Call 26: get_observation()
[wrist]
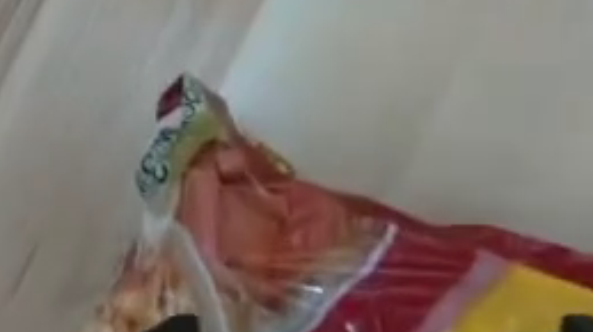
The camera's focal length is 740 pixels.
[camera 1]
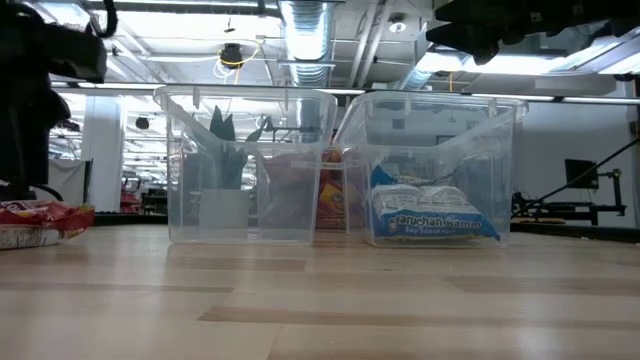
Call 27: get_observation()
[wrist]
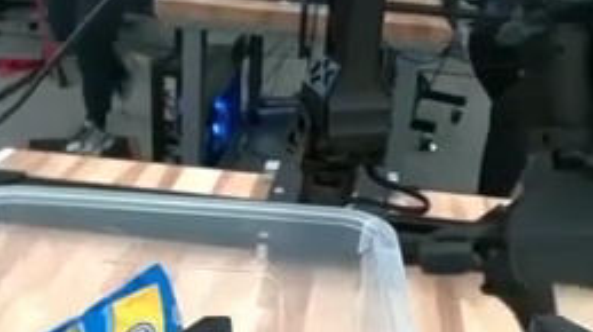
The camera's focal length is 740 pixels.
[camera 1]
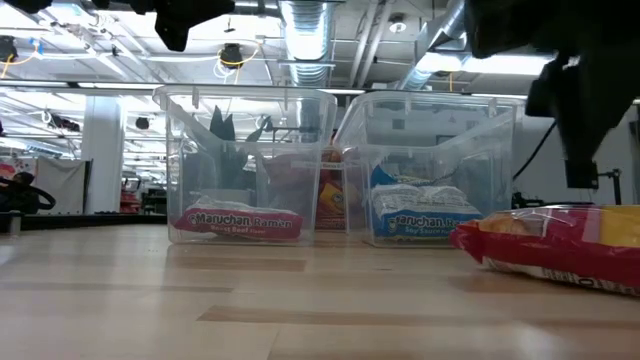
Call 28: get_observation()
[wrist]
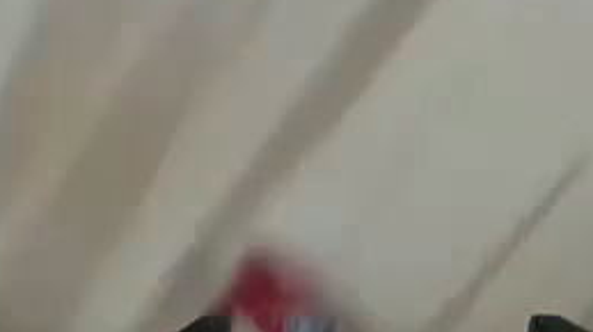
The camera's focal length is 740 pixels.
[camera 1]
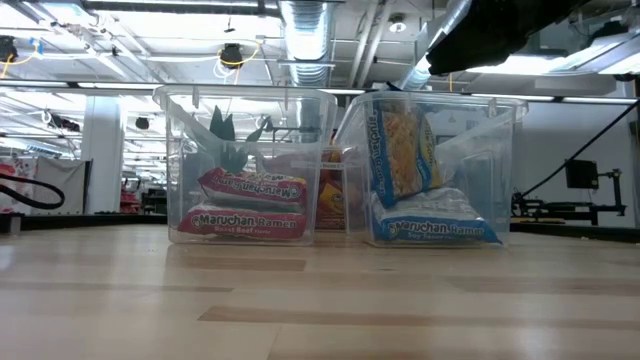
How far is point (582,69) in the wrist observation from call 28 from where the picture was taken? Around 288 mm.
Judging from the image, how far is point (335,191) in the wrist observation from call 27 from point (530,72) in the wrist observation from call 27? Around 285 mm, point to point.
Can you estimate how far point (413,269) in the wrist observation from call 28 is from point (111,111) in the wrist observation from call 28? About 132 mm apart.
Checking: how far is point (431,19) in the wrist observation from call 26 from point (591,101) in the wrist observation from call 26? My estimate is 51 mm.
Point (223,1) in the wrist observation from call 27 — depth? Somewhere near 2073 mm.
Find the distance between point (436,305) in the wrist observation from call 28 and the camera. Close to 299 mm.
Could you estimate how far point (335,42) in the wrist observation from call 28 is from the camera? About 278 mm from the camera.
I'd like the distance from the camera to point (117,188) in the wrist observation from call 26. Approximately 187 mm.
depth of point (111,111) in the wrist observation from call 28 Close to 272 mm.
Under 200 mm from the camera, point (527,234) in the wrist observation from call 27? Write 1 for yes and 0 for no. 0
